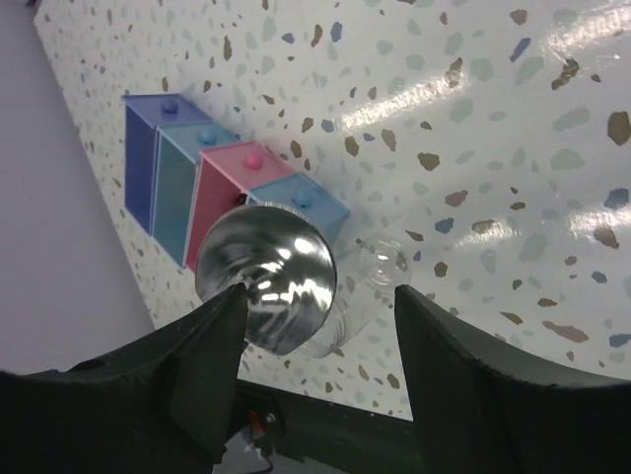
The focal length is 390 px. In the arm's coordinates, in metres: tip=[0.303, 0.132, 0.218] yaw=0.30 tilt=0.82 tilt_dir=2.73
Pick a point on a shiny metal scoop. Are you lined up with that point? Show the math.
Shiny metal scoop: at (266, 247)
Spot straight below the gripper: (490, 190)
Error right in the image: about -0.039 m
Error up in the image: about 0.005 m (measured in the arm's xy plane; from this camera angle, the point appears below the landing spot)
Image right, in the arm's axes = (cos(yaw), sin(yaw)) = (cos(0.30), sin(0.30)) = (0.955, 0.296)
Image up, in the arm's axes = (-sin(yaw), cos(yaw)) = (-0.296, 0.955)
Move = error right * image right + error up * image up = -0.039 * (0.955, 0.296) + 0.005 * (-0.296, 0.955) = (-0.039, -0.007) m
Goal = tip + move = (0.303, 0.132) + (-0.039, -0.007) = (0.264, 0.125) m
Length of the move = sqrt((-0.039)^2 + (-0.007)^2) = 0.040 m
Lined up (within 0.02 m)? 0.040 >= 0.02, so no
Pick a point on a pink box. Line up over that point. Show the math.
Pink box: at (240, 167)
Spot straight below the gripper: (490, 190)
Error right in the image: about -0.227 m
Error up in the image: about -0.001 m
Image right, in the arm's axes = (cos(yaw), sin(yaw)) = (cos(0.30), sin(0.30)) = (0.955, 0.296)
Image up, in the arm's axes = (-sin(yaw), cos(yaw)) = (-0.296, 0.955)
Move = error right * image right + error up * image up = -0.227 * (0.955, 0.296) + (-0.001) * (-0.296, 0.955) = (-0.216, -0.068) m
Goal = tip + move = (0.303, 0.132) + (-0.216, -0.068) = (0.087, 0.064) m
Length of the move = sqrt((-0.216)^2 + (-0.068)^2) = 0.226 m
Lined up before moving (within 0.02 m)? 0.226 >= 0.02, so no
